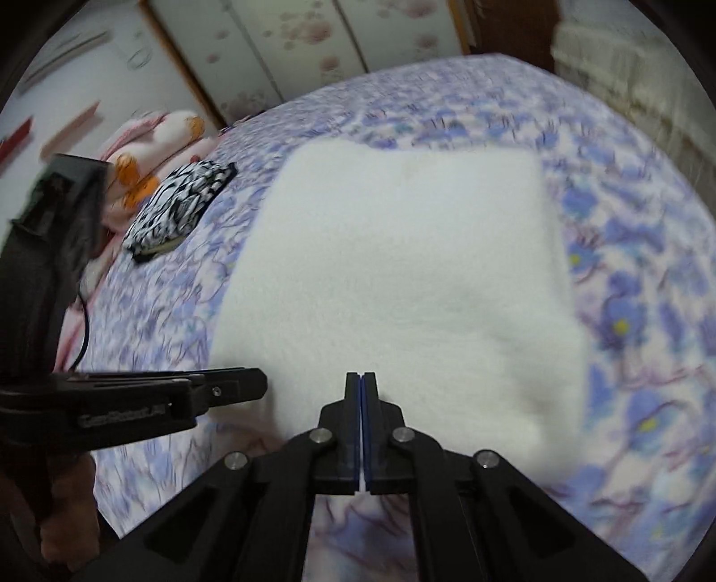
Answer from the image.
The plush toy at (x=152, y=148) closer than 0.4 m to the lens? No.
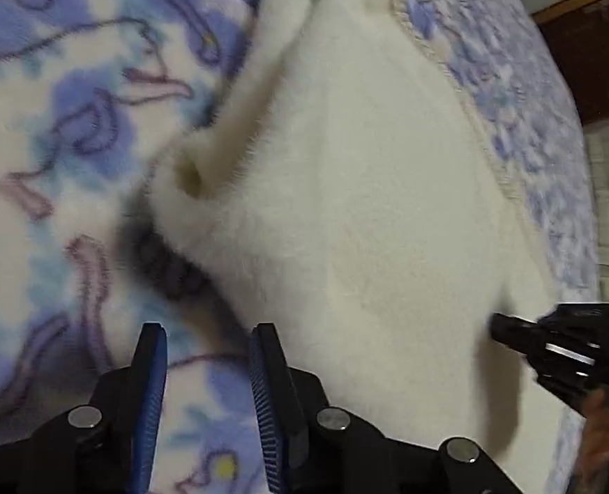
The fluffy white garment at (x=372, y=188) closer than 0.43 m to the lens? Yes.
